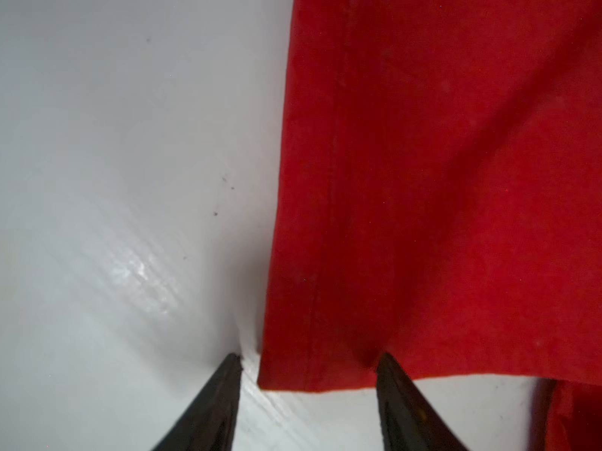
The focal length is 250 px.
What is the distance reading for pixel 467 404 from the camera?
0.12m

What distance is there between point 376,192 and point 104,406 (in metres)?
0.12

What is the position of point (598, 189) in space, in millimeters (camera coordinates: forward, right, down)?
(116, 141, -16)

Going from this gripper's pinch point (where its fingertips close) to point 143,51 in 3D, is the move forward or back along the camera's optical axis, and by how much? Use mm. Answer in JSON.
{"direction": "back", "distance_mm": 20}

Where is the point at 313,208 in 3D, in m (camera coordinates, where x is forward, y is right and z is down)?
(0.091, 0.005, -0.006)

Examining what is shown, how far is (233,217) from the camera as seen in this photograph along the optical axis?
8.9 cm

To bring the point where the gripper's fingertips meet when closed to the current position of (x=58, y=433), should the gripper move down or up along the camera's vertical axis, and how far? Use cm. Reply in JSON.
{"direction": "down", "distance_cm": 1.8}

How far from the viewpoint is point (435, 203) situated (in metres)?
0.10

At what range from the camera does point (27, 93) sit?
0.07 meters

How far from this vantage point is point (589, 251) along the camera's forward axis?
0.396 feet

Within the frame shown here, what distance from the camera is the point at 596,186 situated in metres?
0.12

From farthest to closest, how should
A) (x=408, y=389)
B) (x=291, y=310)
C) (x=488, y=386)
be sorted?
(x=488, y=386)
(x=291, y=310)
(x=408, y=389)

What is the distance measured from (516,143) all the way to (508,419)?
132mm

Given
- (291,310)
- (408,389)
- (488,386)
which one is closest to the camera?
(408,389)

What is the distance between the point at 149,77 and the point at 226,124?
25 millimetres

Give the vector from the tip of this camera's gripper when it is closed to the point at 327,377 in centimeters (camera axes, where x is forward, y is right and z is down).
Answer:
(0.4, 0.8, 0.6)

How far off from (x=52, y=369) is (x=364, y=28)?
5.88 inches

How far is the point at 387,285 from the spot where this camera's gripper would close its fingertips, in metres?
0.04

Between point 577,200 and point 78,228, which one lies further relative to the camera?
point 577,200

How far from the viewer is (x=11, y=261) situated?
80mm

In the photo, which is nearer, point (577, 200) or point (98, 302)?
point (98, 302)

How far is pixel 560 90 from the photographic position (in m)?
0.10

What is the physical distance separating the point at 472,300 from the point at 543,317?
0.04m

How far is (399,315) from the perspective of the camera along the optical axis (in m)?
0.10

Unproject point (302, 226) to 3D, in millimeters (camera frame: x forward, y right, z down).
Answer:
(91, 1, 0)
